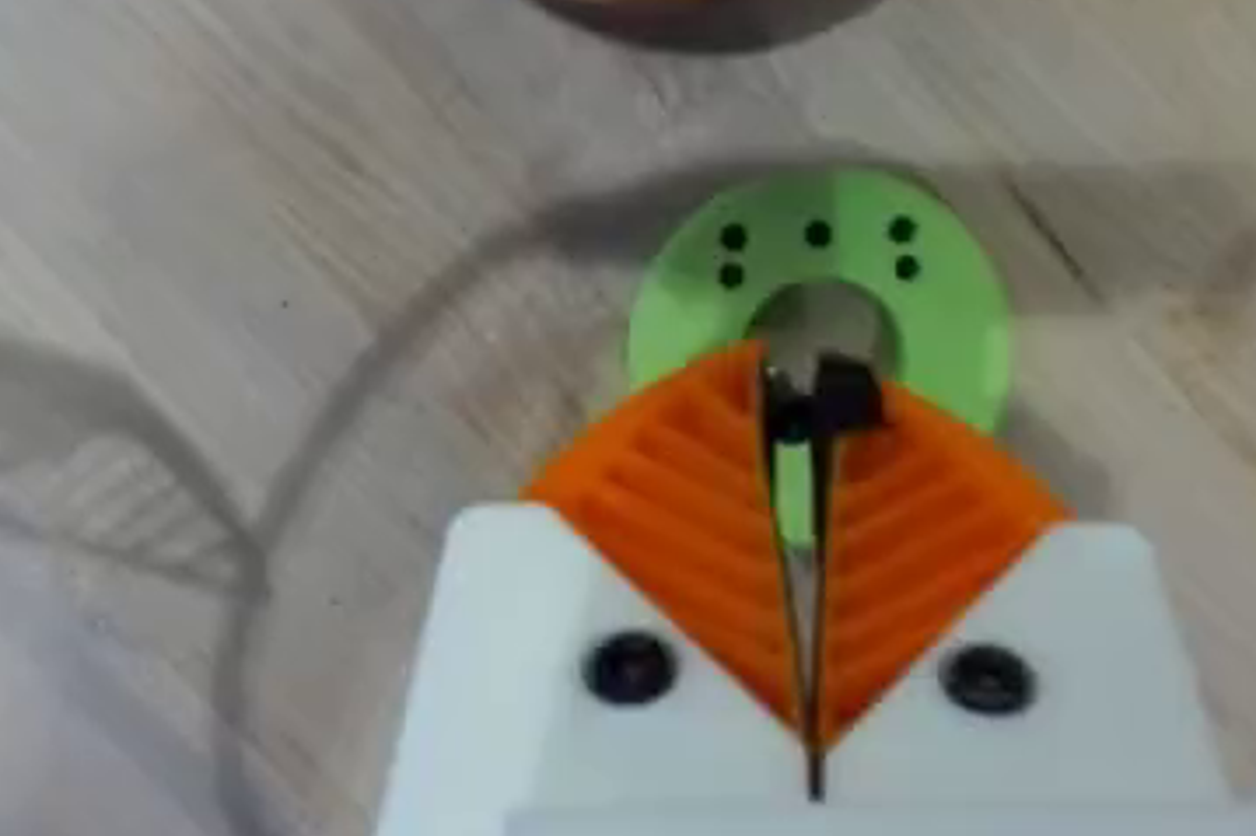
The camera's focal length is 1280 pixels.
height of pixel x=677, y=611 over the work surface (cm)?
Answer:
18.9
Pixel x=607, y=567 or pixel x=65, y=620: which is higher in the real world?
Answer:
pixel x=607, y=567
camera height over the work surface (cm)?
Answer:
30.6
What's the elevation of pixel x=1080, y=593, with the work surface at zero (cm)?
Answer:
18.8
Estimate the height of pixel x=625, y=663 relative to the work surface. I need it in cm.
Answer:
19.7
